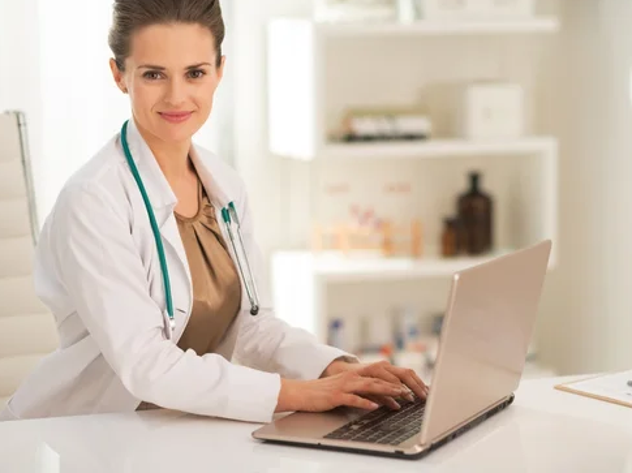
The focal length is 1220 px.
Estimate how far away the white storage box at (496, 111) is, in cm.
367.6
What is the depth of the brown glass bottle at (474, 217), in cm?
378.9
